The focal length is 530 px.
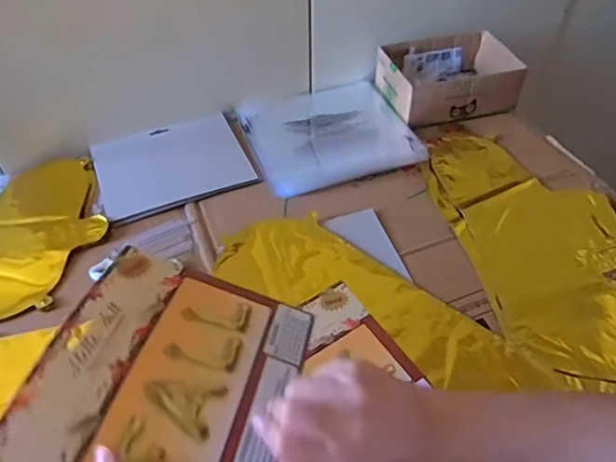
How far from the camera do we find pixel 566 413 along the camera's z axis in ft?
1.229

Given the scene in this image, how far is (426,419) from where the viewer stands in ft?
1.150

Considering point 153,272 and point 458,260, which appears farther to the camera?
point 458,260

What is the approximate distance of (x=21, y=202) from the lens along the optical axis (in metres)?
0.680

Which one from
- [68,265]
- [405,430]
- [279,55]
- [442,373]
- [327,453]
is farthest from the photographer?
[279,55]

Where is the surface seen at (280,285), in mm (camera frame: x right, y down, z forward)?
(-30, 61, 588)

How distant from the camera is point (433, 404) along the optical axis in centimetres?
36.0

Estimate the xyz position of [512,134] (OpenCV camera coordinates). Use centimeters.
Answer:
(30.6, -14.5, 78.9)

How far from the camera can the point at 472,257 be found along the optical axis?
2.057ft

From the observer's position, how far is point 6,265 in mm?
597

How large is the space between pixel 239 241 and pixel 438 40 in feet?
1.581

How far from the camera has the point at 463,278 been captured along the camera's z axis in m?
0.601

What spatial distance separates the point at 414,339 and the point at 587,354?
0.174 meters

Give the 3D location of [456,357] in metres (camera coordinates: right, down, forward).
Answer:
(0.150, 0.128, 0.532)

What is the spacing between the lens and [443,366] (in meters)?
0.528

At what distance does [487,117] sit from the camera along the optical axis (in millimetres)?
802

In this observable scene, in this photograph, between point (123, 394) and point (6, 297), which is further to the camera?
point (6, 297)

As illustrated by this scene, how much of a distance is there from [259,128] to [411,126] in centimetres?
22.6

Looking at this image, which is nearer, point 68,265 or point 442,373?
point 442,373

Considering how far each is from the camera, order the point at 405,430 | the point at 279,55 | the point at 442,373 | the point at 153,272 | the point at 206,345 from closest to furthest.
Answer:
1. the point at 405,430
2. the point at 206,345
3. the point at 153,272
4. the point at 442,373
5. the point at 279,55

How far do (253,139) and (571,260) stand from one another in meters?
0.443

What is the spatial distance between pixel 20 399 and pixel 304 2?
2.049 ft

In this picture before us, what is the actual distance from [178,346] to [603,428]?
1.000 feet
